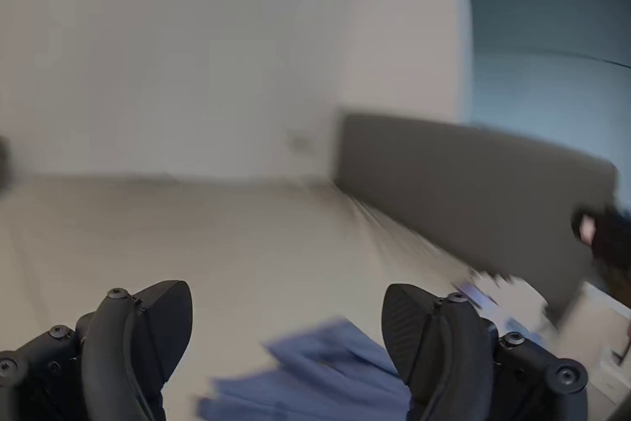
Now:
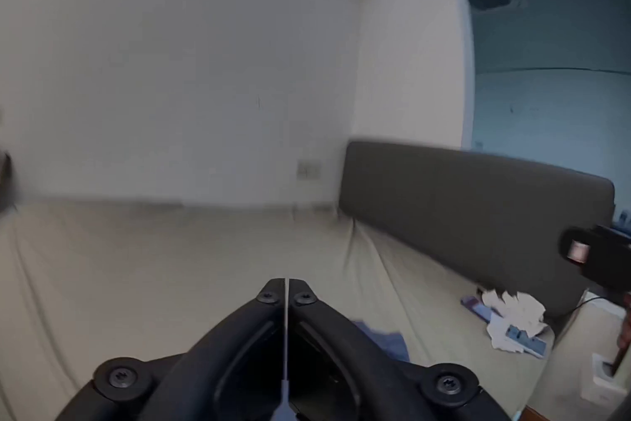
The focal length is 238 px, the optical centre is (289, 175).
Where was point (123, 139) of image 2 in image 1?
[117, 117]
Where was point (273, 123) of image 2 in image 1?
[266, 97]
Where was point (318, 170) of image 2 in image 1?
[309, 142]
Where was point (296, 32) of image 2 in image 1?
[290, 6]
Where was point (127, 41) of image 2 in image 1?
[119, 20]
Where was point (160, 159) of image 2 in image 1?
[153, 135]
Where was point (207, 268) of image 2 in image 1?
[193, 240]
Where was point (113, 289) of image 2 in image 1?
[101, 261]
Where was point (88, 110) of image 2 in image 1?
[81, 90]
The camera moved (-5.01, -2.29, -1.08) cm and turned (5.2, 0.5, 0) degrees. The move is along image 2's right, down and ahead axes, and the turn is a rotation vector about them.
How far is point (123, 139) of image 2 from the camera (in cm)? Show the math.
Same point in image 1: (117, 117)
Lens distortion: too large to triangulate
Depth by eye ~ 107.5 cm
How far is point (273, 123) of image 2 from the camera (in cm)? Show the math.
Same point in image 1: (266, 97)
Lens distortion: small
Without the rotation = (266, 97) rotated by (-5.2, -0.5, 0) degrees = (265, 120)
Disparity in x = 265 - 273 = -8 px, too small to triangulate
Depth by eye ~ 141.8 cm
